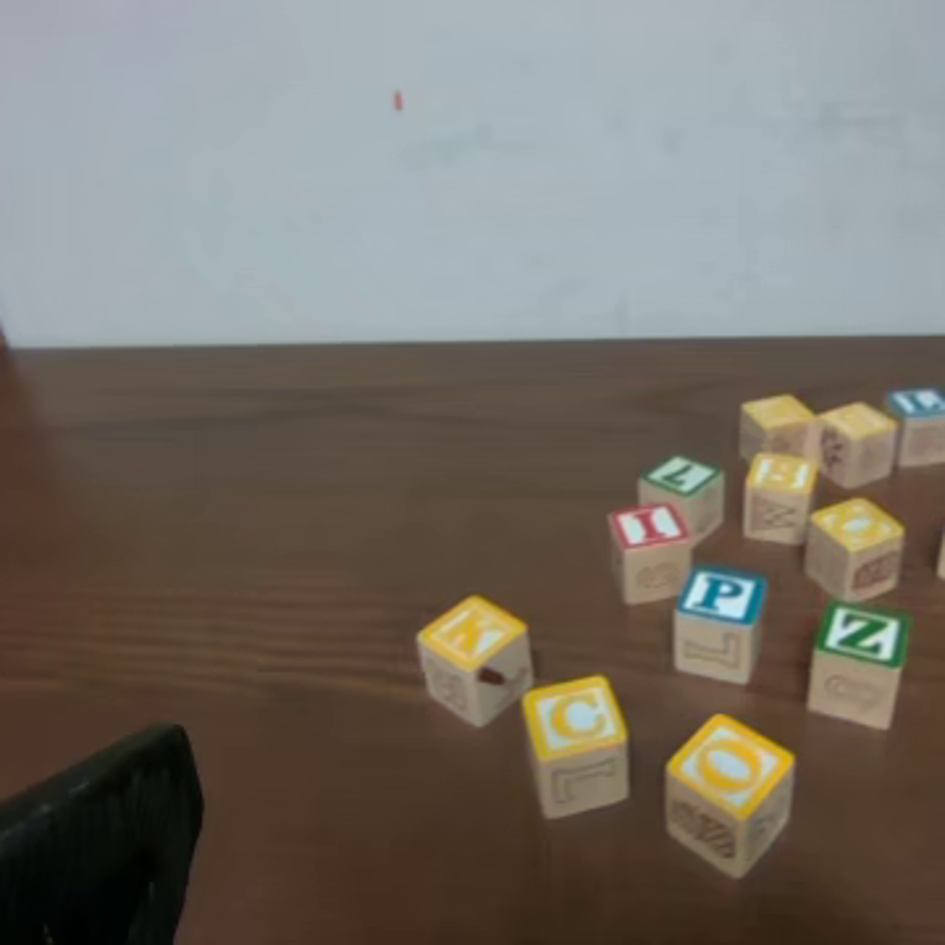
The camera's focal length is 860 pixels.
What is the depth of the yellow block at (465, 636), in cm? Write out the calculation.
Actual size ≈ 2.6 cm
Edge pixels: (443, 654), (499, 610)
Size in the image = √((499 - 443)² + (654 - 610)²) = 71 px
Depth = focal length · actual size / size in the image = 860 · 2.6 / 71 = 31.5 cm
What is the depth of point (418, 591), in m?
0.386
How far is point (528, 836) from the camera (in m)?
0.276
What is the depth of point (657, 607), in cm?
36.9
